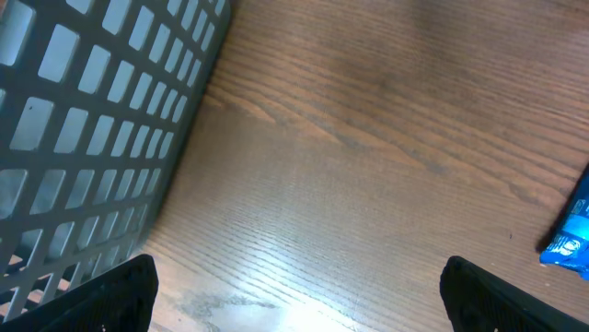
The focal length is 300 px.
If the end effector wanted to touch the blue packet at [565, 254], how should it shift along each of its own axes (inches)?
9.5 inches to the right, 4.5 inches down, 5.3 inches forward
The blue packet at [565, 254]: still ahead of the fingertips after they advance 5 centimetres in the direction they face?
Yes
